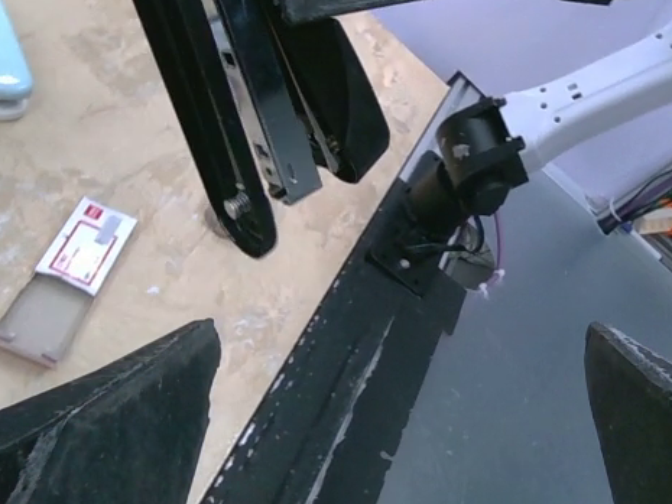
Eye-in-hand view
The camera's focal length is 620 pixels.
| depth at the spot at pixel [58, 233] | 45 cm |
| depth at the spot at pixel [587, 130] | 52 cm |
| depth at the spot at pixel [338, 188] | 62 cm |
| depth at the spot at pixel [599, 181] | 86 cm |
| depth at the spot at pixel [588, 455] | 61 cm |
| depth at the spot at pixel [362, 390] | 51 cm |
